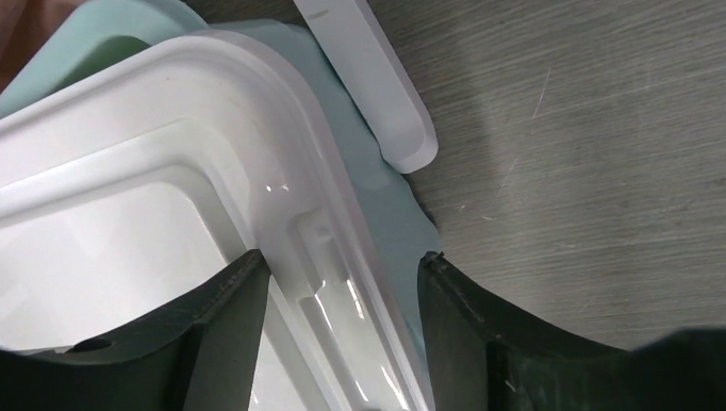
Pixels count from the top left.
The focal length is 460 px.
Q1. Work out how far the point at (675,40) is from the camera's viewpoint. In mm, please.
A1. About 222 mm.

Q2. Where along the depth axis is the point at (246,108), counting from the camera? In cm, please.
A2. About 13.1 cm.

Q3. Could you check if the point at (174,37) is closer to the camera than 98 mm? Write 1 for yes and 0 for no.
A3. 0

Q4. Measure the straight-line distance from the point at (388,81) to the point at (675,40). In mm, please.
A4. About 139 mm.

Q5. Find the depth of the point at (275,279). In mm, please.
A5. About 150 mm.

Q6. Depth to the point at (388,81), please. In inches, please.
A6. About 9.8 in.

